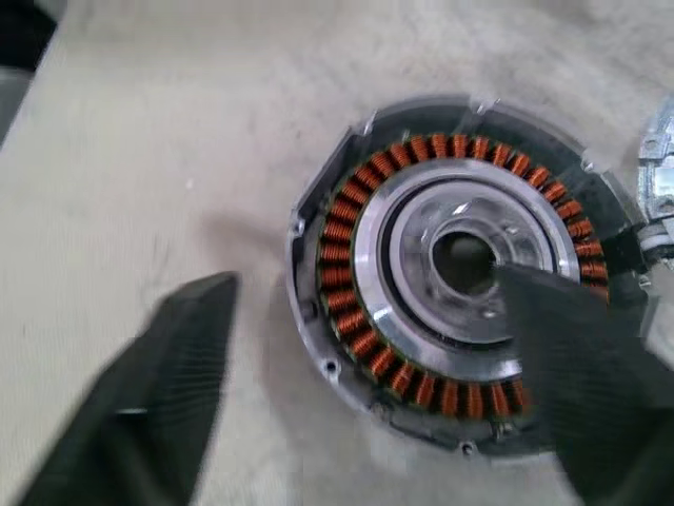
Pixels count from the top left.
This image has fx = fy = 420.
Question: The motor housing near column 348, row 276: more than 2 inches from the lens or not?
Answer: yes

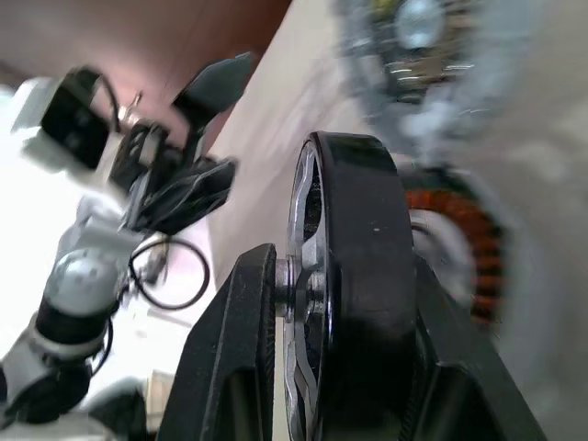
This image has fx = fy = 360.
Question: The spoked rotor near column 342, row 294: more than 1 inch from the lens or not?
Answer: yes

